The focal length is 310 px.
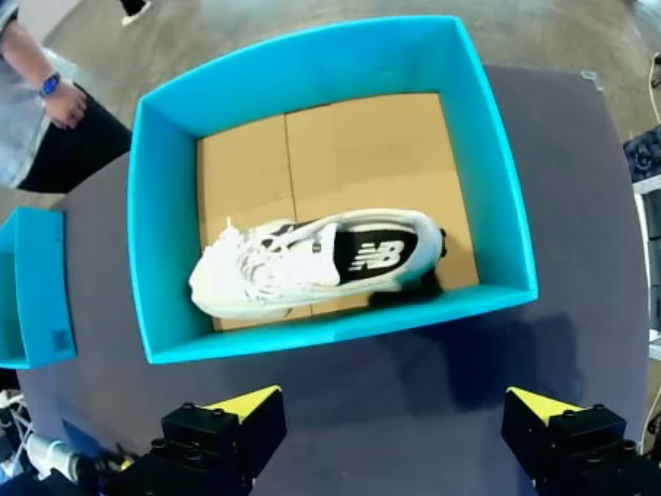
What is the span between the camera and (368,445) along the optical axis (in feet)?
1.144

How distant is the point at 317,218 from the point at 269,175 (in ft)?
0.296

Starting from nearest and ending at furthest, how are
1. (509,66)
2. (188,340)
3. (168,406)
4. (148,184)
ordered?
(148,184) < (188,340) < (509,66) < (168,406)

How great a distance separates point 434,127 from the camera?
14.43 inches

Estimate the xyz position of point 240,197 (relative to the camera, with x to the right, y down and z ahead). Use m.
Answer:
(-0.124, -0.069, 0.401)

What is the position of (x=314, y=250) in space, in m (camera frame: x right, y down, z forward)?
(-0.014, 0.002, 0.263)

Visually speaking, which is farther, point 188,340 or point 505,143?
point 188,340

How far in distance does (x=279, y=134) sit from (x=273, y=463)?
1.529 feet

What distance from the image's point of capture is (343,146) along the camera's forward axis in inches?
15.12

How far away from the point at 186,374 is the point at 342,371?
244 mm

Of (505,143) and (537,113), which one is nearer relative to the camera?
(505,143)

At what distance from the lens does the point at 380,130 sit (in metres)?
0.378

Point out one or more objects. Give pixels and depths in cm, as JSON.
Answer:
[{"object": "shoebox", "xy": [331, 328], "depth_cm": 24.2}]

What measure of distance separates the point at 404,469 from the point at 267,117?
527 mm

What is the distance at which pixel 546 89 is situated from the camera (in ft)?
1.138

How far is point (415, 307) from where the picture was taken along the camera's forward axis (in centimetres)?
27.0

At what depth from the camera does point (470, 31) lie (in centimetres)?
116.8

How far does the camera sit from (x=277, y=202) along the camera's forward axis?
392 millimetres
